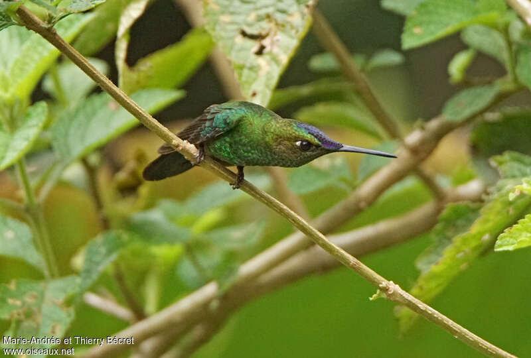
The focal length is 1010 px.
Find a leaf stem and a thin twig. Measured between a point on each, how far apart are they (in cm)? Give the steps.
Leaf stem: at (37, 222), depth ≈ 43.8 cm
Thin twig: at (364, 87), depth ≈ 46.9 cm
Difference in the image plane ≈ 15.7 cm
Depth difference = 46.9 − 43.8 = 3.1 cm
Total distance = √(difference in the image plane² + depth difference²) = √(15.7² + 3.1²) = 16.0 cm
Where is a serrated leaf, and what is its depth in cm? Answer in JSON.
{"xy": [101, 121], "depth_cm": 43.4}
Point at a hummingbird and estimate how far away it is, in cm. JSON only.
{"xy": [248, 140], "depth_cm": 35.6}
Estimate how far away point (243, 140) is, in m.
0.357
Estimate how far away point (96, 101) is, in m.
0.445
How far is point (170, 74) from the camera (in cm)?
46.8
